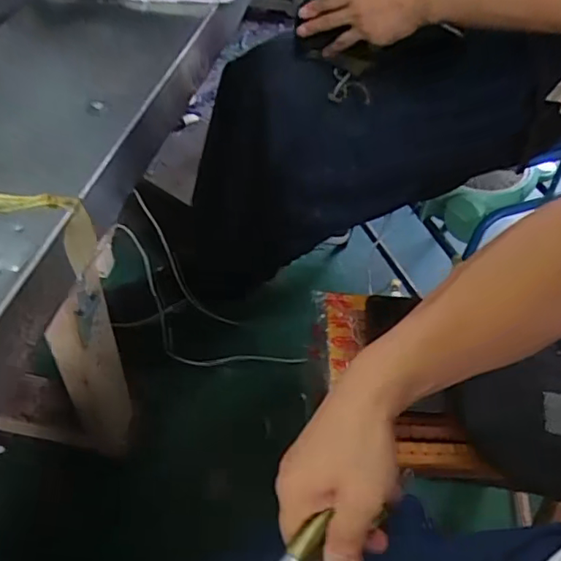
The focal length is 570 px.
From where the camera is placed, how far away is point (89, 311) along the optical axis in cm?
76.7

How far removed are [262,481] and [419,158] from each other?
60.9cm

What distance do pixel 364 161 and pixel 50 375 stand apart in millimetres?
663

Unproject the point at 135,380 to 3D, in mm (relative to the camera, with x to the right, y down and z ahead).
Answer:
(-271, 188, 1052)

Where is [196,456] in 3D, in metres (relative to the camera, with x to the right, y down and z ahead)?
(-0.151, 0.320, 1.010)

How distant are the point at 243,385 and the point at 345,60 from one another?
597 millimetres

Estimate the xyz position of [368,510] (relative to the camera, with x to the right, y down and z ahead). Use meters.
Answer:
(0.055, 0.144, 0.350)

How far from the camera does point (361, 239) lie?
1322 millimetres

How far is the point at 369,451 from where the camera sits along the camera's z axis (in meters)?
0.350

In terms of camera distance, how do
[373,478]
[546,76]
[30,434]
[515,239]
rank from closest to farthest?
[373,478] → [515,239] → [546,76] → [30,434]

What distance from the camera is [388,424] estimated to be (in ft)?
1.161

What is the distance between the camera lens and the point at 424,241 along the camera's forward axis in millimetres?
1392

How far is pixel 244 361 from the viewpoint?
3.852ft

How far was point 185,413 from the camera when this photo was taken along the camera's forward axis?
1040mm

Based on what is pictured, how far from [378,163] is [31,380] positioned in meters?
0.694

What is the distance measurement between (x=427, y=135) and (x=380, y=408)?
582 millimetres

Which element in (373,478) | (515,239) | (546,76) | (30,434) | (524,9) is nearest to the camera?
(373,478)

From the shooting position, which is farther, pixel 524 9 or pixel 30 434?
pixel 30 434

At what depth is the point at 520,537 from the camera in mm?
437

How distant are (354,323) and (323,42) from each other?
0.407 metres

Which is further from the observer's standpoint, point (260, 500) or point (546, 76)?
point (260, 500)

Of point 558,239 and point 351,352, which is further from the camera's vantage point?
point 351,352

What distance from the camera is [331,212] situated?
88.8cm
